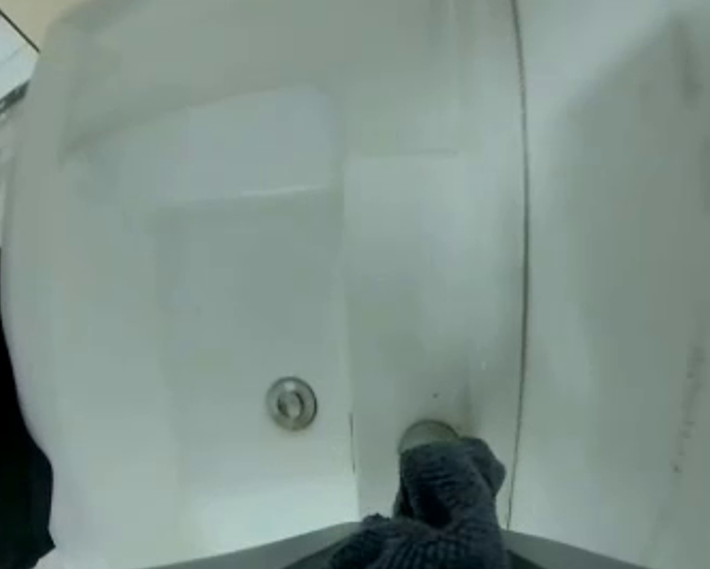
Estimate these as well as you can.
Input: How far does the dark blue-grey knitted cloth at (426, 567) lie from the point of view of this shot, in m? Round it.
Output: 0.05 m
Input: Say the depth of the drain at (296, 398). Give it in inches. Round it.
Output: 15 in
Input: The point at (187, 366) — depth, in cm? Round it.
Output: 40 cm
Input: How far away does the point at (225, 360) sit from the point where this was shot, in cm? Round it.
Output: 39 cm
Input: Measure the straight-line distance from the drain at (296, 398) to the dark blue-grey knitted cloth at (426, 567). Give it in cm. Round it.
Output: 34 cm
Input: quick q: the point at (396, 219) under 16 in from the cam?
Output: yes
